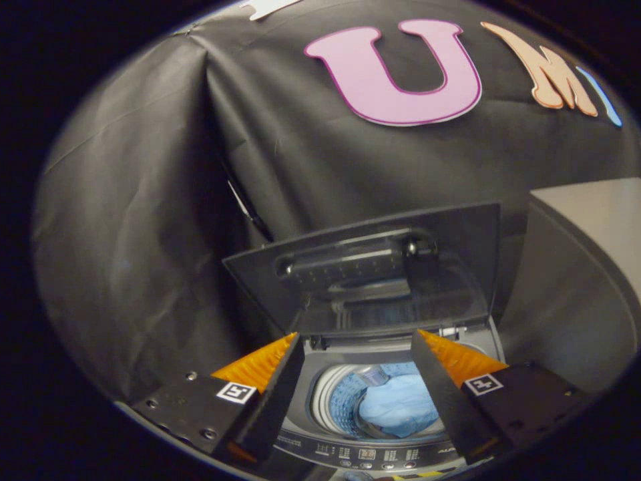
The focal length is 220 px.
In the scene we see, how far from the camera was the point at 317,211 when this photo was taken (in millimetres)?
458

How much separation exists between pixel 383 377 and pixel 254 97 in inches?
24.59

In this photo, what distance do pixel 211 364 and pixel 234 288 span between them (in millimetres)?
174

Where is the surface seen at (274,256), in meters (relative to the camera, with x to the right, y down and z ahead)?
(-0.058, 0.022, 0.266)

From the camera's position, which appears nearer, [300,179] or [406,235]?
[406,235]

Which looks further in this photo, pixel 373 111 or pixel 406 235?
pixel 373 111

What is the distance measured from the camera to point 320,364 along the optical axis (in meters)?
0.33

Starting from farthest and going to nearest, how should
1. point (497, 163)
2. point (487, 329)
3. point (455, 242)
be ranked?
point (497, 163) > point (487, 329) > point (455, 242)

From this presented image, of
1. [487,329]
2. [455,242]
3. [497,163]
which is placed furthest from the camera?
[497,163]

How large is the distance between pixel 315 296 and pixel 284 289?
0.04 meters

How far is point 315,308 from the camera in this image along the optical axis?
0.31 m

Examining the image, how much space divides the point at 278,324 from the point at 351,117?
1.457 feet

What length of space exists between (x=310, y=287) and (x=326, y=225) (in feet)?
0.72

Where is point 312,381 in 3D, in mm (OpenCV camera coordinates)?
(-29, 289, 320)

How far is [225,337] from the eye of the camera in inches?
13.01

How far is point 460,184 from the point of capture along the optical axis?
0.35m

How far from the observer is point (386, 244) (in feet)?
0.74

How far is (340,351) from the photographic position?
0.32 meters

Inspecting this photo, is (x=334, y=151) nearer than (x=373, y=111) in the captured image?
No

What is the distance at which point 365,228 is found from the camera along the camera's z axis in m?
0.22

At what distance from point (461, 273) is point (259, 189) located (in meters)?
0.40

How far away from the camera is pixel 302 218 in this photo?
467mm

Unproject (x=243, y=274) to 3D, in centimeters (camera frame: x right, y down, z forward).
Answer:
(-11.3, 5.5, 30.0)
